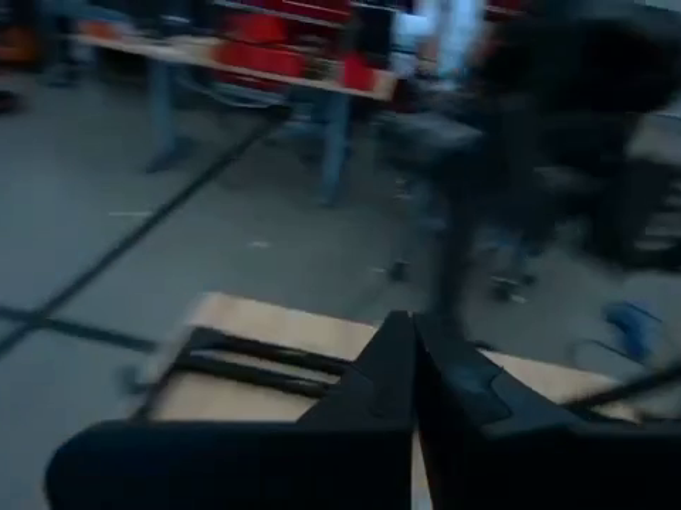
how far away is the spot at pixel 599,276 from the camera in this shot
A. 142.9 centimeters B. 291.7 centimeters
B.

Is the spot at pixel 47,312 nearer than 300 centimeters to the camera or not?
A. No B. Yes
B.

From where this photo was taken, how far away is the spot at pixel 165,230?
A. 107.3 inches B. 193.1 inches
A.

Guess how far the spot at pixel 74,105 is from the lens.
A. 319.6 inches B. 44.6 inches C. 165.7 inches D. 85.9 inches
C.

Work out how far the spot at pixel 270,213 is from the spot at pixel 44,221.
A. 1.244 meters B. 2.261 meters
A.

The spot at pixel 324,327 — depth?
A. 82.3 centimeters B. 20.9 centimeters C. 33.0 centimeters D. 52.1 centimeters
A.

